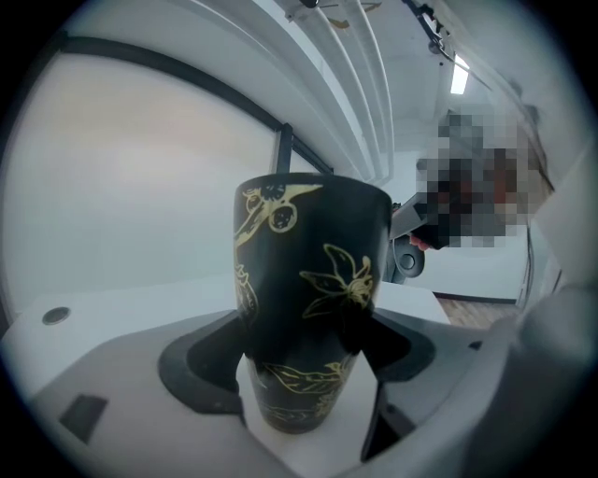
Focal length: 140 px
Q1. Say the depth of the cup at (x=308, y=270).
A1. About 6.4 centimetres.

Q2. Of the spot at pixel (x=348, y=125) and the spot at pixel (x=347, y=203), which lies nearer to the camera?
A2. The spot at pixel (x=347, y=203).

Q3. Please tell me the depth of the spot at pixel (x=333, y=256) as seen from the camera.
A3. About 6.4 centimetres.

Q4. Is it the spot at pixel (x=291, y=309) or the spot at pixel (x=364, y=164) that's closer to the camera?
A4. The spot at pixel (x=291, y=309).

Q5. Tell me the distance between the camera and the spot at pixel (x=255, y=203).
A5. About 6.8 centimetres.

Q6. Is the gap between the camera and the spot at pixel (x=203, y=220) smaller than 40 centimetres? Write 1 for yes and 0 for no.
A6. 0

